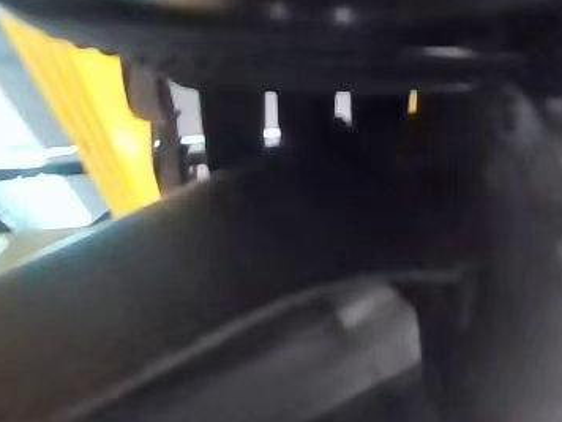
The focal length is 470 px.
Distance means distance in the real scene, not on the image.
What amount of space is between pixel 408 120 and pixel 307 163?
19 mm

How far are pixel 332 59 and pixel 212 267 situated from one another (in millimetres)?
36

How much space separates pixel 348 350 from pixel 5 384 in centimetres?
5.0

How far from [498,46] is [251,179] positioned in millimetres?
44

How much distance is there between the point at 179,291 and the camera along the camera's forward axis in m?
0.074

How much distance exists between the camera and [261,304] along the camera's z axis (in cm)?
7.1

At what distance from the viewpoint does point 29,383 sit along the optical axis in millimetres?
73

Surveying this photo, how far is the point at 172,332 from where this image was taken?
7.2 centimetres

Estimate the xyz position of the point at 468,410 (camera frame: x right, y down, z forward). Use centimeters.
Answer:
(3.3, 3.5, 8.1)

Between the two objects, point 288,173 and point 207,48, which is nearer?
point 207,48

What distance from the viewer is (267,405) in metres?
0.079

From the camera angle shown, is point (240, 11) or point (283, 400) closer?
point (240, 11)

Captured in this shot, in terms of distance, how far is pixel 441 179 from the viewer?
0.067 meters

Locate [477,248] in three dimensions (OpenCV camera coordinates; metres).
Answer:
(0.028, 0.006, 0.065)

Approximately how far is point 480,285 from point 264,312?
3.2 centimetres

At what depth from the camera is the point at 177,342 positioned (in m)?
0.072

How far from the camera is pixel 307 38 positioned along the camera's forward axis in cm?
5.7

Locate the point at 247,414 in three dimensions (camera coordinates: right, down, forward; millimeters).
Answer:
(-5, 34, 80)

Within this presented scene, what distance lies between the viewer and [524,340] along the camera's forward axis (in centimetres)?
6.4

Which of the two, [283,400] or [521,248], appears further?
[283,400]

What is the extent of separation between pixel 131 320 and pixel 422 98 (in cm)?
5.4
